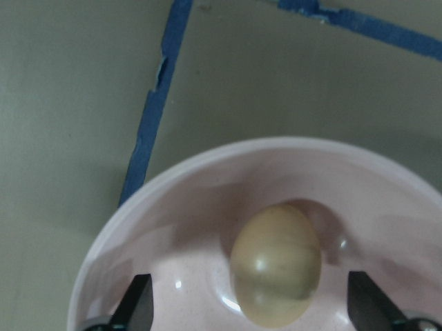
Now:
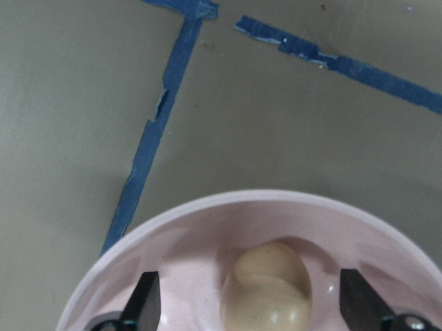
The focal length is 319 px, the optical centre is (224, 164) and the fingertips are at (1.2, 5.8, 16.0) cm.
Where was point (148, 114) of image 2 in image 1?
[149, 84]
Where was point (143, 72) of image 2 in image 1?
[141, 41]
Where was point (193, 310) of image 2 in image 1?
[207, 280]
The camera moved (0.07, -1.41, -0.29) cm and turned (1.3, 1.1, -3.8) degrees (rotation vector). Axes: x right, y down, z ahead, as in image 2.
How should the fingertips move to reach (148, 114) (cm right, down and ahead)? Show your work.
In image 1: (149, 84)
Lens distortion: small
Without the rotation = (149, 84) rotated by (-1.3, -1.1, 3.8) degrees = (148, 86)
Shift in y = 86 - 114 = -28 px
Pixels from centre = 86 - 164 = -78 px
Depth = (focal length * move down - pixels from centre * move ahead) / shift = (319 * (-1.41) - (-78) * (-0.29)) / (-28) = (-449.79 - 22.62) / (-28) = -472.41 / (-28) = 16.9 cm
Right of the camera = (x - centre x) * depth / focal length = (148 - 224) * 16.9 / 319 = -4.0 cm
Down from the camera = (y - centre y) * depth / focal length = (114 - 164) * 16.9 / 319 = -2.6 cm
Offset = (right, down, depth) - fingertips = (-4.0, -2.6, 16.9) - (1.2, 5.8, 16.0) = (-5.2, -8.4, 0.9) cm
Would closing now pinch that exact spot? no
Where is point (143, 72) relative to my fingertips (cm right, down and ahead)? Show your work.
In image 1: (141, 41)
Lens distortion: small
Without the rotation = (141, 41) rotated by (-1.3, -1.1, 3.8) degrees = (143, 43)
Shift in y = 43 - 72 = -29 px
Pixels from centre = 43 - 164 = -121 px
Depth = (focal length * move down - pixels from centre * move ahead) / shift = (319 * (-1.41) - (-121) * (-0.29)) / (-29) = (-449.79 - 35.09) / (-29) = -484.88 / (-29) = 16.7 cm
Right of the camera = (x - centre x) * depth / focal length = (143 - 224) * 16.7 / 319 = -4.2 cm
Down from the camera = (y - centre y) * depth / focal length = (72 - 164) * 16.7 / 319 = -4.8 cm
Offset = (right, down, depth) - fingertips = (-4.2, -4.8, 16.7) - (1.2, 5.8, 16.0) = (-5.4, -10.6, 0.7) cm
Would closing now pinch that exact spot? no
